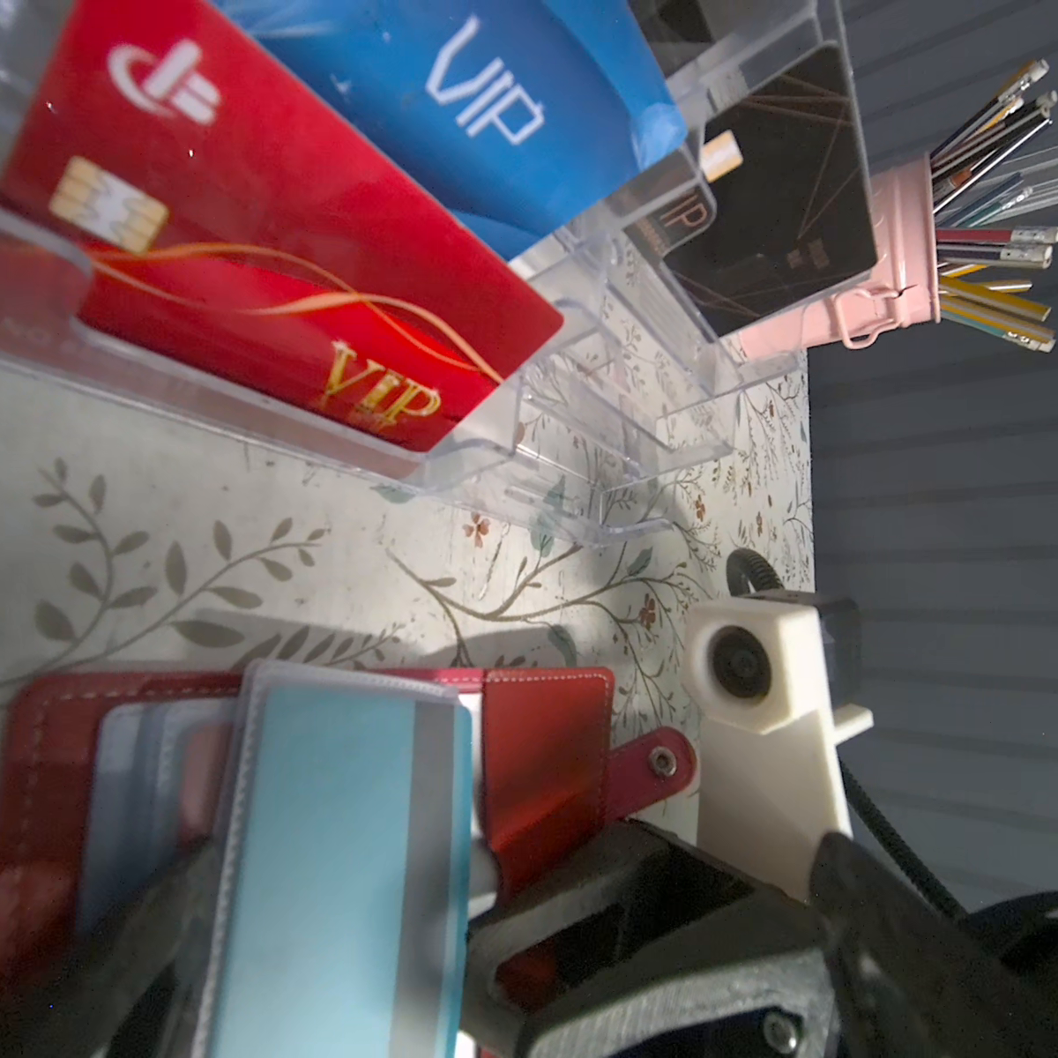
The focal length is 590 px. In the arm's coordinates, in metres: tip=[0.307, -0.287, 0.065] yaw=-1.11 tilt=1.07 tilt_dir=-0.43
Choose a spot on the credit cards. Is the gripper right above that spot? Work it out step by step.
Credit cards: pixel (337, 869)
Spot straight below the gripper: (365, 829)
Error right in the image ≈ -0.005 m
Error up in the image ≈ -0.006 m
Image right, in the arm's axes = (cos(yaw), sin(yaw)) = (cos(-1.11), sin(-1.11)) = (0.445, -0.896)
Image up, in the arm's axes = (-sin(yaw), cos(yaw)) = (0.896, 0.445)
Move = error right × image right + error up × image up = -0.005 × (0.445, -0.896) + (-0.006) × (0.896, 0.445) = (-0.008, 0.002) m
Target = tip + move = (0.307, -0.287) + (-0.008, 0.002) = (0.299, -0.285) m
Length of the move = √((-0.008)² + 0.002²) = 0.008 m
Lined up (within 0.02 m)? 0.008 < 0.02, so yes
